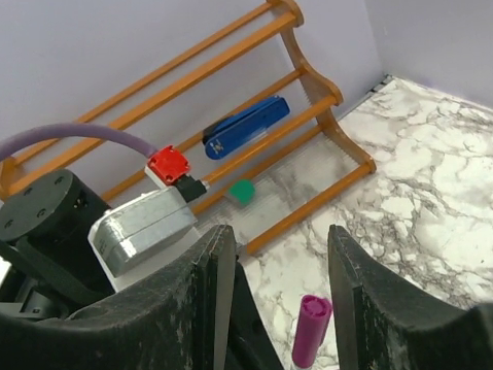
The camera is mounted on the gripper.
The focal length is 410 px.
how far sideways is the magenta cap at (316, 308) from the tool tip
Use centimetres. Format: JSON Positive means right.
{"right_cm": 1.4}
